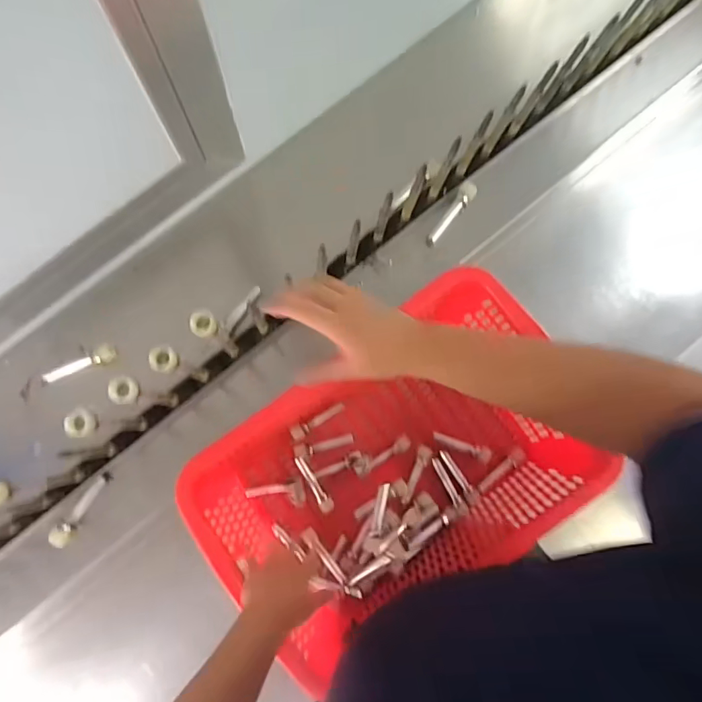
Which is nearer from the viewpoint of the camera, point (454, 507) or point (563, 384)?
point (563, 384)

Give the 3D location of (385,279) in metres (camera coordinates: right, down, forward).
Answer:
(0.047, -0.098, 0.677)

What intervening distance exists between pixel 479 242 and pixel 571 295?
10.21 inches

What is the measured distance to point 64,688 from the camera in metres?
0.685

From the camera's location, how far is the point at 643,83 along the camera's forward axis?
0.780 meters

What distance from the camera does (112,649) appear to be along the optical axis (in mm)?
706

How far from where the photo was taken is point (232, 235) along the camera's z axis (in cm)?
77.3

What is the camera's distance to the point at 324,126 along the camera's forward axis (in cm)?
72.7

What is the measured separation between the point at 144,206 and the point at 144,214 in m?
0.013

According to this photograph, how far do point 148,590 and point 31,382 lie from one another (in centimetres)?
38.1

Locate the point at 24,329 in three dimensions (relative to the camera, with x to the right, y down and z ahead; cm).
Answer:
(-43.0, -2.6, 61.4)

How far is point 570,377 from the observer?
1.413 ft

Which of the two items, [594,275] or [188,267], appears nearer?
[188,267]

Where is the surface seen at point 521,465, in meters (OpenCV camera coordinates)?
(0.273, 0.187, 0.771)

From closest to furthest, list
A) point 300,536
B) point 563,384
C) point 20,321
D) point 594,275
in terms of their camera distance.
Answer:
point 563,384
point 20,321
point 300,536
point 594,275

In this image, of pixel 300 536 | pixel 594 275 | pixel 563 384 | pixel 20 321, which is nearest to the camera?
pixel 563 384

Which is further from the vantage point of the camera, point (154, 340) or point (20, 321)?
point (154, 340)

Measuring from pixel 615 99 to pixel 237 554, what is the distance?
2.903ft

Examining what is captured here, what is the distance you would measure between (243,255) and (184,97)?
31.4 centimetres

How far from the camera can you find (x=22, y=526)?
22.63 inches

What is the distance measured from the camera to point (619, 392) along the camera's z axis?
41.7 cm

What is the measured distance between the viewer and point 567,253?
85.6 centimetres

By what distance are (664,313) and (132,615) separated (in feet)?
3.278
